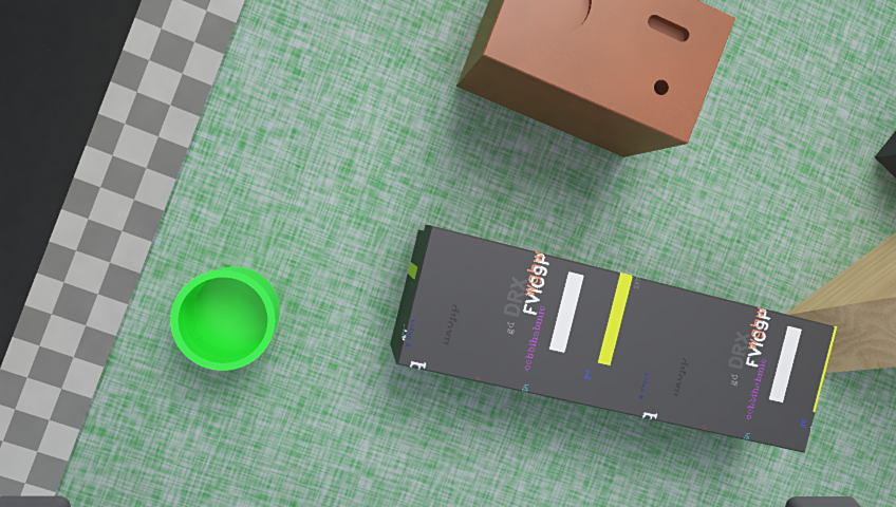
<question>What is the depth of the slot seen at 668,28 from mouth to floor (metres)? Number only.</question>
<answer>0.005</answer>
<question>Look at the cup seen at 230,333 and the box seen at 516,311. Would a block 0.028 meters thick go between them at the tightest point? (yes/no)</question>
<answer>Yes.</answer>
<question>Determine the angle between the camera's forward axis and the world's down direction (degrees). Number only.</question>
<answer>9</answer>
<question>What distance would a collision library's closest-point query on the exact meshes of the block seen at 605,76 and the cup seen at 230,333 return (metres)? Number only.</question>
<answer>0.139</answer>
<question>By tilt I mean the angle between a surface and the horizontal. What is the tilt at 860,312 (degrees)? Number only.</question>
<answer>61</answer>
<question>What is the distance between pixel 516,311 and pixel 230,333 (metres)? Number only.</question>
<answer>0.143</answer>
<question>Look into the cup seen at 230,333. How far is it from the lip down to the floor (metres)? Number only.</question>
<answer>0.028</answer>
